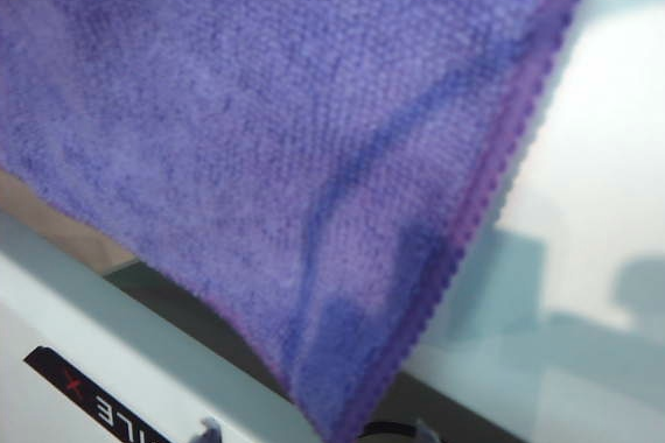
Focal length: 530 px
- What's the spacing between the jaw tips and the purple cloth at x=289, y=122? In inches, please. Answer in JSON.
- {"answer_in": 2.3}
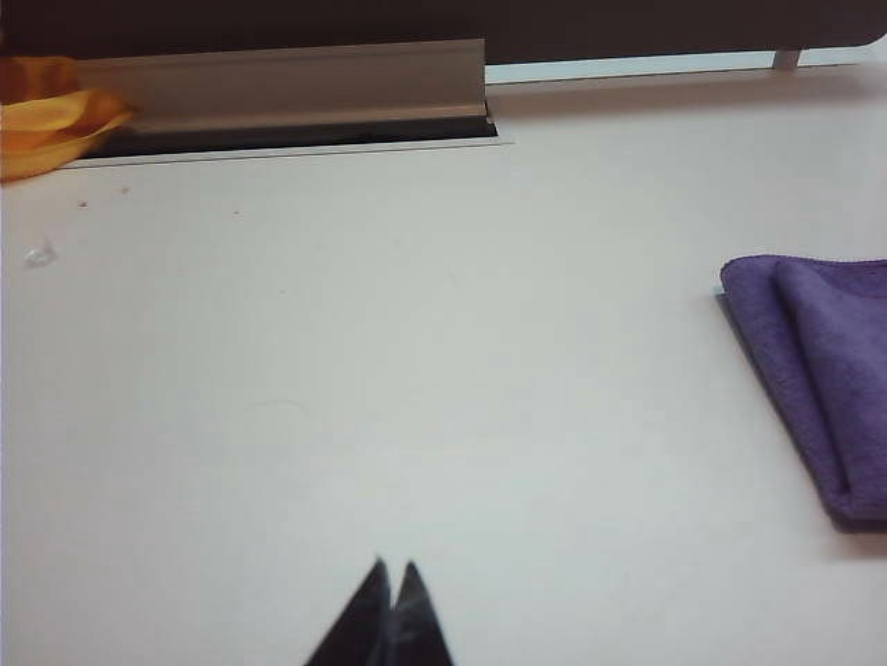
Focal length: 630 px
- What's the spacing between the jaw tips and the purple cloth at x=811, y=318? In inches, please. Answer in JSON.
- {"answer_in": 10.1}
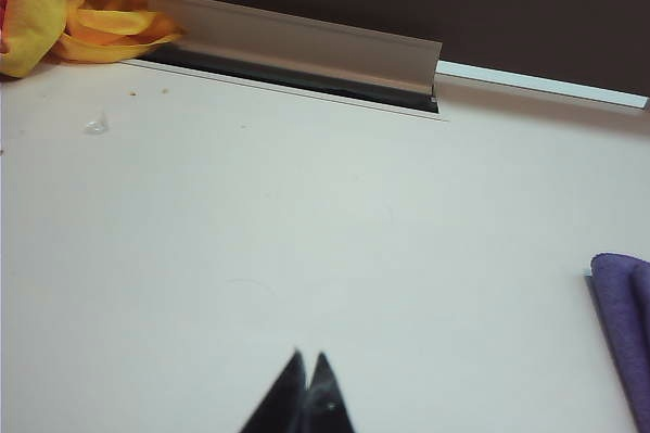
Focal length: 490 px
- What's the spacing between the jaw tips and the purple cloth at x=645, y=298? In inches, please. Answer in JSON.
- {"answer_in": 11.3}
